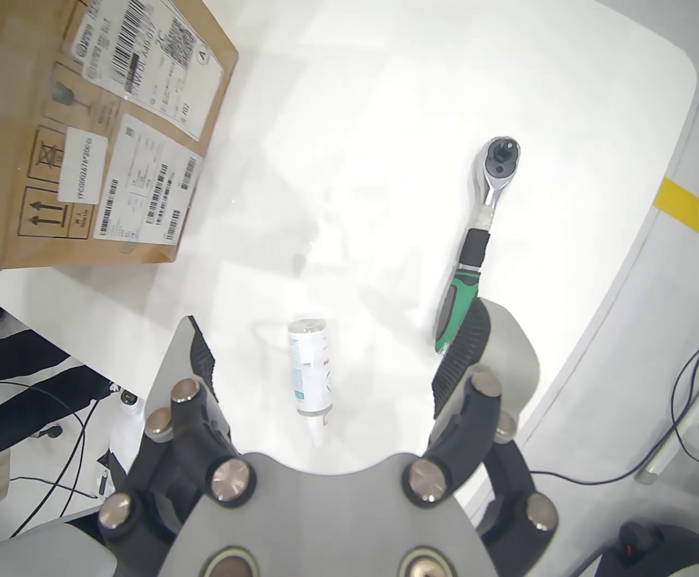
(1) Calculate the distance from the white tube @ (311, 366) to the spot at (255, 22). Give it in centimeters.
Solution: 36 centimetres.
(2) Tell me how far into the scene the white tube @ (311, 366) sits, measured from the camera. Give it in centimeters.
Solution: 27 centimetres.
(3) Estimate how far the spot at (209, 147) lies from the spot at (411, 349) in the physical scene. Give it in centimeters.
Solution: 30 centimetres.
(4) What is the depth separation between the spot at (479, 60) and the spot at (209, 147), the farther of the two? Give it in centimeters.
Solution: 6 centimetres.
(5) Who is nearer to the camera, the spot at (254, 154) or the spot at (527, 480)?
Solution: The spot at (527, 480).
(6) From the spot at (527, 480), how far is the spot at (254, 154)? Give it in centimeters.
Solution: 31 centimetres.
